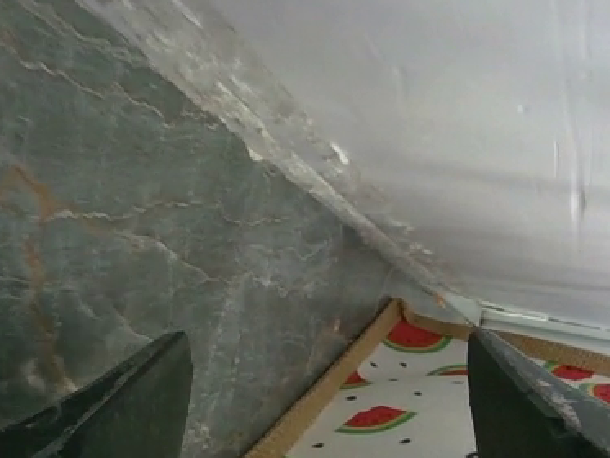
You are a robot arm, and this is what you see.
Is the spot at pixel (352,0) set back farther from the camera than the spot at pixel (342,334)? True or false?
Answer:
False.
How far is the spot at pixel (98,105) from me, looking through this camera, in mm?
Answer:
About 136 mm.
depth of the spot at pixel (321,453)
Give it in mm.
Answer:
About 228 mm.
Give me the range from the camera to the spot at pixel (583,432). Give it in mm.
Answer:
About 84 mm.
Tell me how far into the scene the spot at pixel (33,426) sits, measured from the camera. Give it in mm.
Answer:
About 92 mm.
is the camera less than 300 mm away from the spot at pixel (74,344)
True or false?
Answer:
True.
